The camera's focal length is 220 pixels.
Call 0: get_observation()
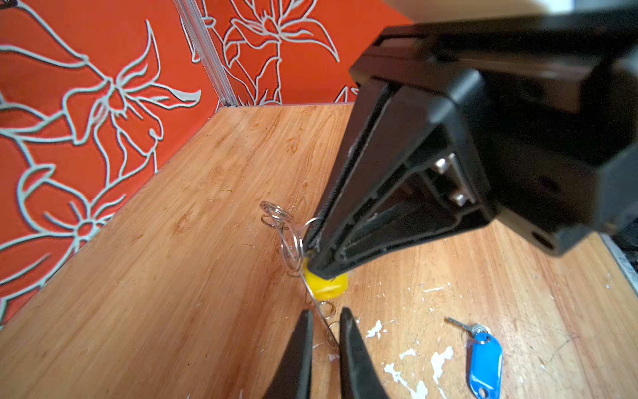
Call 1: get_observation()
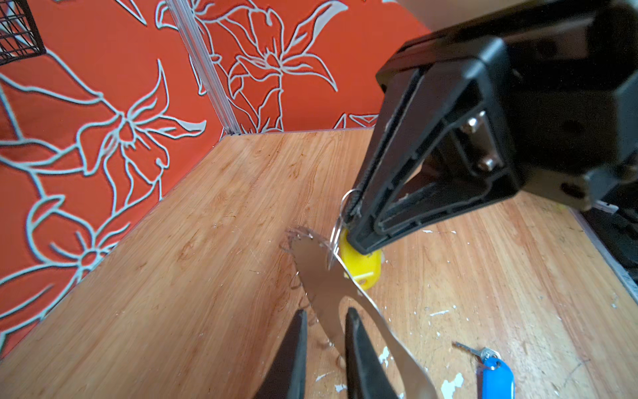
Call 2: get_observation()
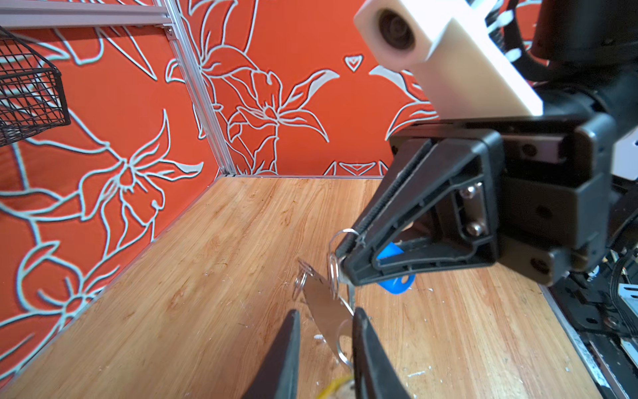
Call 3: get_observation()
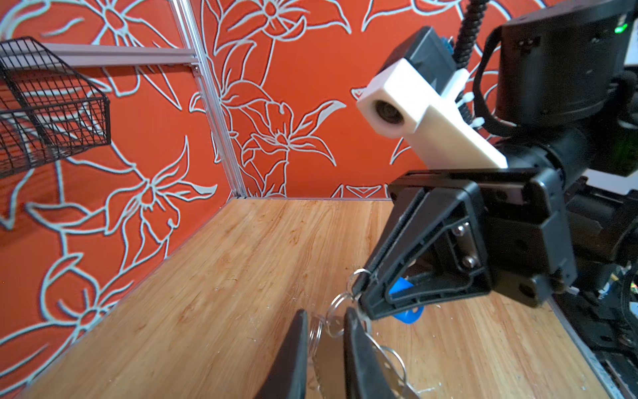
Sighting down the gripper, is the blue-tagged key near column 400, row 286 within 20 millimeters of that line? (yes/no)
No.
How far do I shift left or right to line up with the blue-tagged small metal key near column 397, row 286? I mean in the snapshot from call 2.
Should be 43 millimeters to the right.
